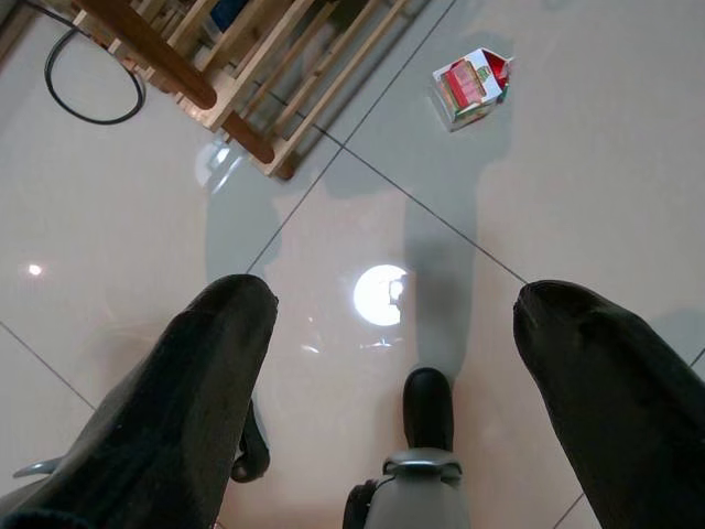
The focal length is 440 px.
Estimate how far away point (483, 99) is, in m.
0.599
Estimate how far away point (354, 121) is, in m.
0.684
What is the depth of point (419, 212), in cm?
66.9
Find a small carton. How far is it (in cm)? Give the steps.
Location: (468, 87)
Endpoints: (460, 57), (488, 111)
Span in the image = √((488 - 460)² + (111 - 57)²) = 61 px
Physical span ≈ 8.4 cm
Depth = focal length × physical span / span in the image = 440 × 8.4 / 61 = 60.6 cm
